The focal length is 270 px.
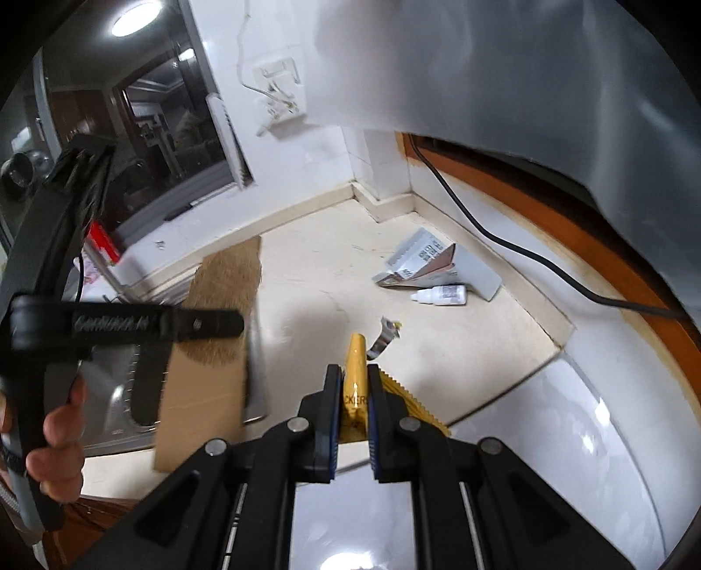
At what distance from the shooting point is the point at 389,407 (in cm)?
8.8

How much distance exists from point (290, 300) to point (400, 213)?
276mm

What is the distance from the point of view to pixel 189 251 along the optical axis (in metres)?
0.561

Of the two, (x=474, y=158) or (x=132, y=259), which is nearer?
(x=474, y=158)

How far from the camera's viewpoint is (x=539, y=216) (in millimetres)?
211

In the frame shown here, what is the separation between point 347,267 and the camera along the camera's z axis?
0.425 m

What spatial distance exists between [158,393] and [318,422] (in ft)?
1.421

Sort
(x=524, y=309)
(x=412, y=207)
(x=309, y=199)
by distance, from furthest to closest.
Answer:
1. (x=309, y=199)
2. (x=412, y=207)
3. (x=524, y=309)

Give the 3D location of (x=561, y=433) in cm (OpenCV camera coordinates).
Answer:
(20.7, 13.1, 17.8)

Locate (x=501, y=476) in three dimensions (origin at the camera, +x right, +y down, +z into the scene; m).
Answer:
(0.038, 0.045, 0.049)

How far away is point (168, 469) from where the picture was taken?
223 mm

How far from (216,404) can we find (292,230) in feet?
1.297

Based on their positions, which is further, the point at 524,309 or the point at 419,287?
the point at 419,287

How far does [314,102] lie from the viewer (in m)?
0.300

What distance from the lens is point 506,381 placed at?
23.7 centimetres

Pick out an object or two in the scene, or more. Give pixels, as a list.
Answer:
- round ceiling lamp (133, 19)

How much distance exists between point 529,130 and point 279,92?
1.509 ft

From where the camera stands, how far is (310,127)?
479mm
